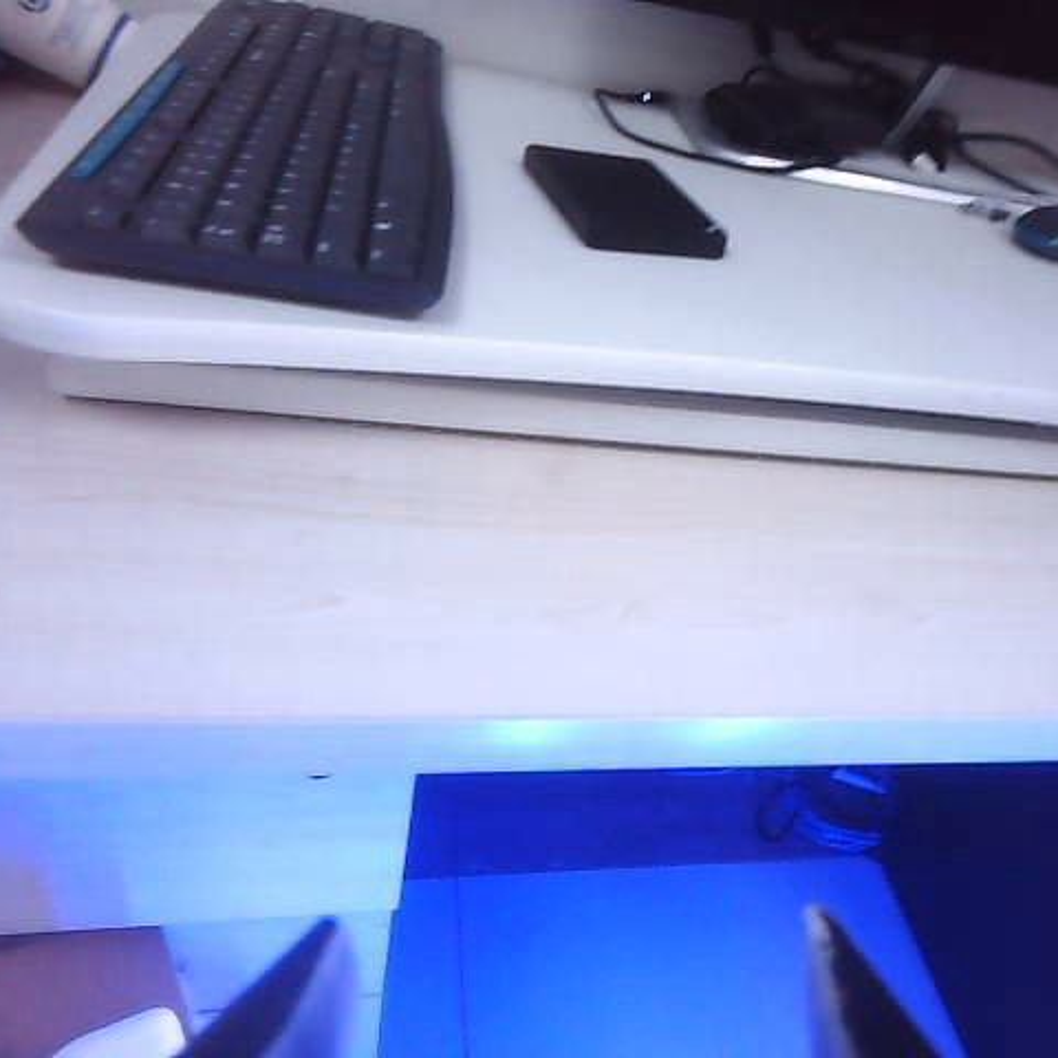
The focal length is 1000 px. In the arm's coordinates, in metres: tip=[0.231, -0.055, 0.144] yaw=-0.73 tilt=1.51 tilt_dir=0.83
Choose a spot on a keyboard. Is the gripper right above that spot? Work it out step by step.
Keyboard: pixel (256, 155)
Spot straight below the gripper: below the image
Error right in the image ~ -0.165 m
Error up in the image ~ 0.389 m
Image right, in the arm's axes = (cos(yaw), sin(yaw)) = (cos(-0.73), sin(-0.73)) = (0.745, -0.667)
Image up, in the arm's axes = (-sin(yaw), cos(yaw)) = (0.667, 0.745)
Move = error right * image right + error up * image up = -0.165 * (0.745, -0.667) + 0.389 * (0.667, 0.745) = (0.137, 0.400) m
Target = tip + move = (0.231, -0.055) + (0.137, 0.400) = (0.368, 0.345) m
Length of the move = sqrt(0.137**2 + 0.400**2) = 0.423 m
Lined up (within 0.02 m)? 0.423 >= 0.02, so no
